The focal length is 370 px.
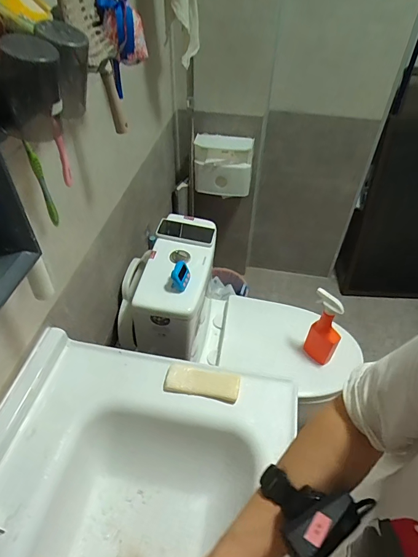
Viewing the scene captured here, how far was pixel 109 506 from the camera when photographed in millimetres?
669

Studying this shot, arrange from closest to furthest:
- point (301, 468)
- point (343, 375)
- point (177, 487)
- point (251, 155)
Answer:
point (301, 468), point (177, 487), point (343, 375), point (251, 155)

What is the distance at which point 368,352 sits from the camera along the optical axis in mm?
1684

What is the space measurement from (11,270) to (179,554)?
545mm

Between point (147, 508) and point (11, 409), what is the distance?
1.000ft

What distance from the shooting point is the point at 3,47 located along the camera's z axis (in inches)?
14.97

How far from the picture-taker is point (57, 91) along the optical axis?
44.2 centimetres

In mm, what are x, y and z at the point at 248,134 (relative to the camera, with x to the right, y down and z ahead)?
(148, -538, 1374)

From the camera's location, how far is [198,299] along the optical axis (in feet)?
3.029

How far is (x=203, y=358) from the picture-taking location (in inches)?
47.08

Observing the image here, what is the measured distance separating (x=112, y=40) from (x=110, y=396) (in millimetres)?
688

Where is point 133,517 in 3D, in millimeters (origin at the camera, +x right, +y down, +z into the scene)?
(-135, 429, 661)

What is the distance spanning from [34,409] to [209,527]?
373 millimetres

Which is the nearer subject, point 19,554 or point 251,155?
point 19,554

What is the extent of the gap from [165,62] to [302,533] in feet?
4.082

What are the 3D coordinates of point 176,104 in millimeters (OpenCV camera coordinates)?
(-114, -616, 1301)

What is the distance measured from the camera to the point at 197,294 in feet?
3.043

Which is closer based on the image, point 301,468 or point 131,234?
point 301,468

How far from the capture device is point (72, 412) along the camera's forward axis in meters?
0.665

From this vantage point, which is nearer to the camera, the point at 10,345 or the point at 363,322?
the point at 10,345

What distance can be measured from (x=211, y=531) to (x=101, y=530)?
0.635 feet

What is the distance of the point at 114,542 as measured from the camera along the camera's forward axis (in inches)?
25.04

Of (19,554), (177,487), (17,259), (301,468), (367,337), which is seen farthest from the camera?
(367,337)
